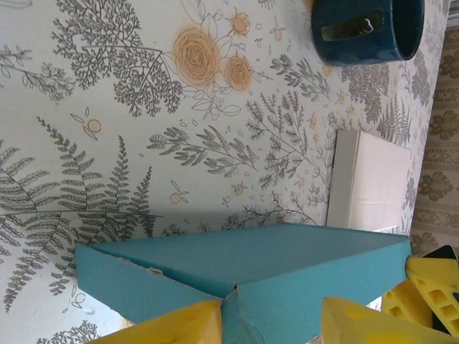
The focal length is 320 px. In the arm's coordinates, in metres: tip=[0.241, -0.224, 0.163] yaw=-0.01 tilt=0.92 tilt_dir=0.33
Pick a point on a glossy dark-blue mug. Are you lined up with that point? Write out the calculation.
Glossy dark-blue mug: at (366, 29)
Spot straight below the gripper: (230, 296)
Gap right in the picture ≈ 0.211 m
Gap up in the picture ≈ 0.141 m
Picture right, in the arm's axes = (cos(yaw), sin(yaw)) = (cos(-0.01), sin(-0.01)) = (1.000, -0.010)
Picture up, in the arm's axes = (-sin(yaw), cos(yaw)) = (0.010, 1.000)
Move = gap right · picture right + gap up · picture up = 0.211 · (1.000, -0.010) + 0.141 · (0.010, 1.000) = (0.212, 0.139) m
Target = tip + move = (0.241, -0.224) + (0.212, 0.139) = (0.453, -0.085) m
Length of the move = √(0.212² + 0.139²) = 0.254 m
Lined up (within 0.02 m)? 0.254 ≥ 0.02, so no
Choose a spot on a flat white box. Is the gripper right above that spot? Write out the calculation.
Flat white box: at (370, 185)
Spot straight below the gripper: (230, 296)
Gap right in the picture ≈ 0.344 m
Gap up in the picture ≈ -0.012 m (measured parallel to the ground, though from here the point appears above the landing spot)
Picture right, in the arm's axes = (cos(yaw), sin(yaw)) = (cos(-0.01), sin(-0.01)) = (1.000, -0.010)
Picture up, in the arm's axes = (-sin(yaw), cos(yaw)) = (0.010, 1.000)
Move = gap right · picture right + gap up · picture up = 0.344 · (1.000, -0.010) + (-0.012) · (0.010, 1.000) = (0.344, -0.015) m
Target = tip + move = (0.241, -0.224) + (0.344, -0.015) = (0.585, -0.239) m
Length of the move = √(0.344² + (-0.015)²) = 0.344 m
Lined up (within 0.02 m)? 0.344 ≥ 0.02, so no
